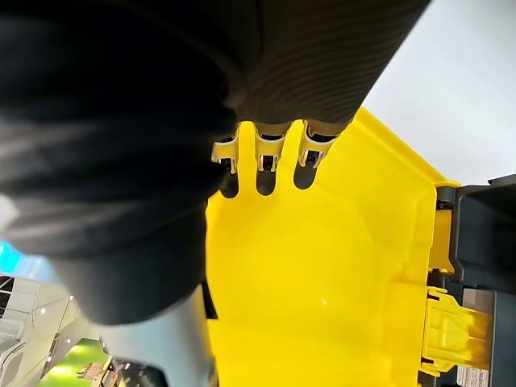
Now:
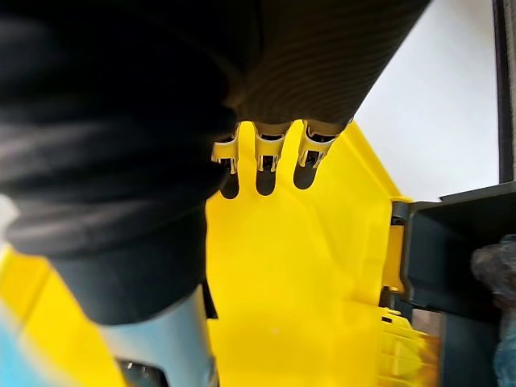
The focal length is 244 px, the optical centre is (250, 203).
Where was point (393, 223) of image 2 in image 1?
[439, 208]
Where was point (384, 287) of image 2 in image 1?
[433, 269]
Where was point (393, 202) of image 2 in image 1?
[439, 188]
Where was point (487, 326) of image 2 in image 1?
out of view
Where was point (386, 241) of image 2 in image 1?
[433, 225]
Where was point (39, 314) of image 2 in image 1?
hidden
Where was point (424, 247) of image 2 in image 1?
[474, 231]
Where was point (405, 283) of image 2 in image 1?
[456, 264]
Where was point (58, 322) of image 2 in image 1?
hidden
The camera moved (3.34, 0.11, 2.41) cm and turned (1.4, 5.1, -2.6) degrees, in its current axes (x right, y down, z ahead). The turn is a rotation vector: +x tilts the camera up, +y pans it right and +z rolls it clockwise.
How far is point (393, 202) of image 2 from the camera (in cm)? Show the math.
Match in image 1: (439, 188)
Lens distortion: small
Corrected for the turn = (439, 188) rotated by (-1.4, -5.1, 2.6) degrees = (407, 202)
Shift in x = 407 - 393 = 14 px
Pixels from centre = 407 - 250 = 157 px
Depth = (focal length × move right - pixels from centre × move ahead) / shift = (244 × 3.34 - 157 × 2.41) / 14 = (814.96 - 378.37) / 14 = 436.59 / 14 = 31.2 cm
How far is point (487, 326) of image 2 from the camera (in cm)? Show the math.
Match in image 1: out of view, so can't triangulate
Depth by eye ≈ 24.8 cm
